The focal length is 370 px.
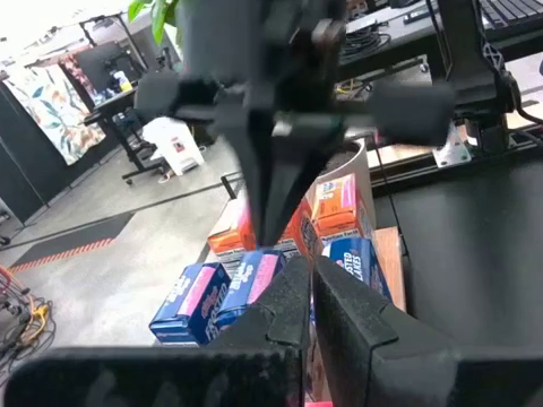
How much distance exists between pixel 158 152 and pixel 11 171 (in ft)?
6.788

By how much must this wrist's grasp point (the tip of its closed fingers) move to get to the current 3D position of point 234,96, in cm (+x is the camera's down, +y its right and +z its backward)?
(-8.2, -3.3, -10.3)

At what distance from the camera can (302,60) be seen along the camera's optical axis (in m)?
0.165

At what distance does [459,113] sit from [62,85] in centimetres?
590.7

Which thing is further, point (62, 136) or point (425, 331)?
point (62, 136)

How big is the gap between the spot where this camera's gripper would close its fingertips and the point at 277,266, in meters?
0.187

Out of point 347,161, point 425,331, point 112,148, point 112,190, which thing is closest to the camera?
point 425,331

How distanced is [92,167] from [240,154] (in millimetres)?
6172

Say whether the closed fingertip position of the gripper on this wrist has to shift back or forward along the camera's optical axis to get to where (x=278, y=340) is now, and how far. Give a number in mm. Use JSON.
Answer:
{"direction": "back", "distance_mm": 50}

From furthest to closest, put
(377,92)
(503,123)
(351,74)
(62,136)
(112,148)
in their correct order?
(112,148) → (62,136) → (351,74) → (503,123) → (377,92)

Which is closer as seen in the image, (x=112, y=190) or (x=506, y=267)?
(x=506, y=267)

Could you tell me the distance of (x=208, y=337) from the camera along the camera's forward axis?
0.994 feet

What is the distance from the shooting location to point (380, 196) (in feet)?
2.032

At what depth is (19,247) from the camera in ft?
14.054

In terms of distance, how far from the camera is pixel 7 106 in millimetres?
4708

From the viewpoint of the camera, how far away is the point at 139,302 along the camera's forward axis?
2271mm

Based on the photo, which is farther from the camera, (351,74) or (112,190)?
(112,190)

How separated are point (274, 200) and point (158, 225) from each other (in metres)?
3.080

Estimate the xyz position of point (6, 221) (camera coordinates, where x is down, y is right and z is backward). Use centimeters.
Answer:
(22.8, -343.6, -475.0)

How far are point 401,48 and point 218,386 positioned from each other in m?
0.995

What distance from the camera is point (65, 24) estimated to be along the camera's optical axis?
4.804 m

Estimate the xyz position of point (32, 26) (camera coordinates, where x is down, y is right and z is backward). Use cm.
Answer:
(-225.3, -304.6, -468.1)

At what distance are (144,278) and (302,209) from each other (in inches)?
92.35

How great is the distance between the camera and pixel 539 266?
1.265 feet

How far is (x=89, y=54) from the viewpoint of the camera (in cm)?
405.4

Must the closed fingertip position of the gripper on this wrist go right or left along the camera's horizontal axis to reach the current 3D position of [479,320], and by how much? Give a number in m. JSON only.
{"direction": "right", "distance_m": 0.198}

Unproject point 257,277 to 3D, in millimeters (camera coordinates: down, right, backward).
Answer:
(58, -11, -288)
